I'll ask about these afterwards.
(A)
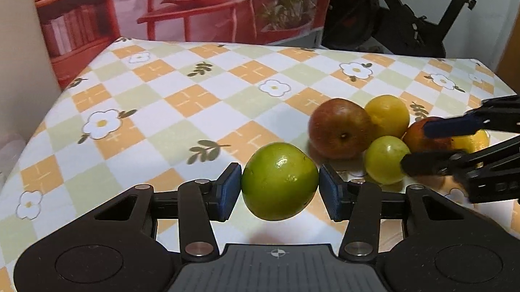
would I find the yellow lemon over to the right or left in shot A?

Right.

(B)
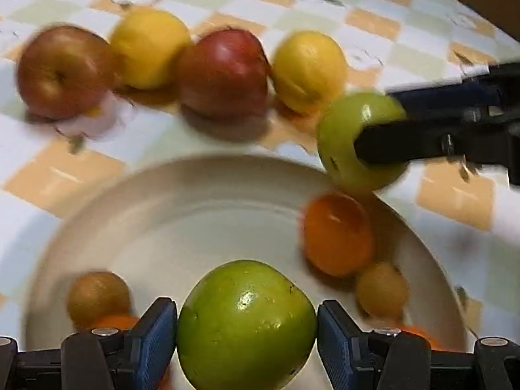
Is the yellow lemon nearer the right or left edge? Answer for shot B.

Left.

